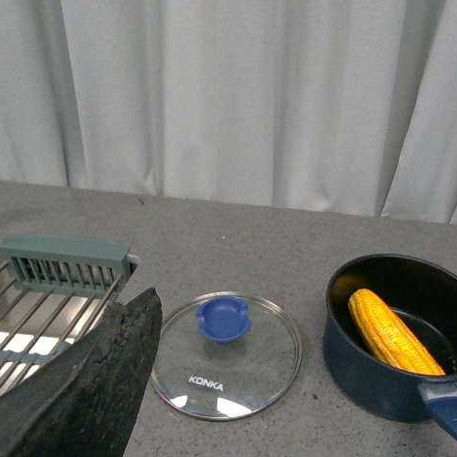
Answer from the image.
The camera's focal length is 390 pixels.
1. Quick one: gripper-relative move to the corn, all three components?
right by 9.7 cm, then down by 21.6 cm, then forward by 19.9 cm
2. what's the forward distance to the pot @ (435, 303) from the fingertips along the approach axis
around 27.6 cm
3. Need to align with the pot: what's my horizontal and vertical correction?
right by 17.2 cm, then down by 23.5 cm
